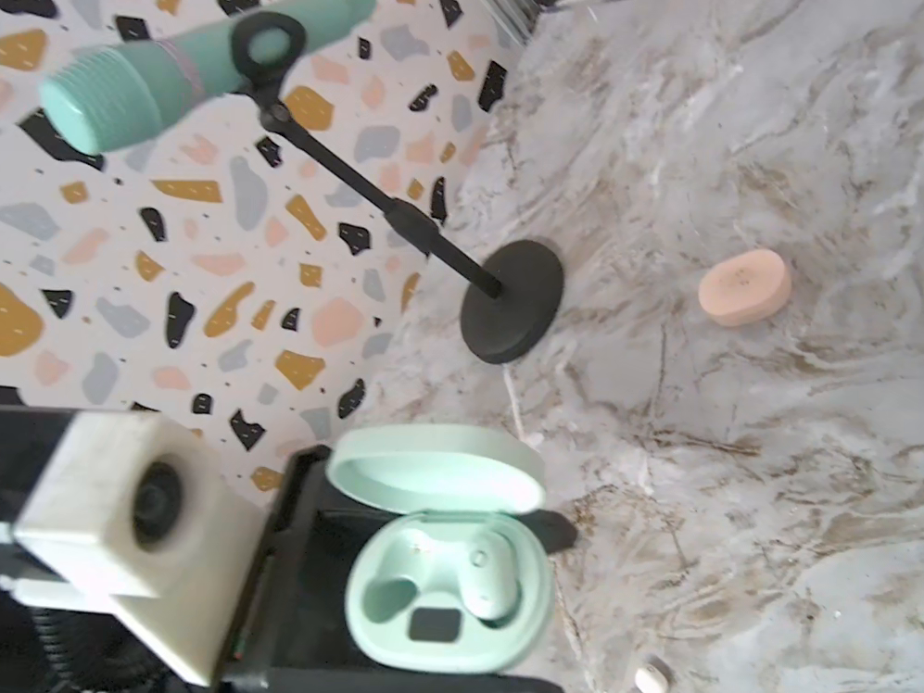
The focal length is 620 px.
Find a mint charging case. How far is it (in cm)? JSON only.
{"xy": [454, 478], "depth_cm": 16.9}
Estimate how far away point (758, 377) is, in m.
0.417
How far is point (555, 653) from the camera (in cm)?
43.9
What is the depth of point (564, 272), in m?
0.561
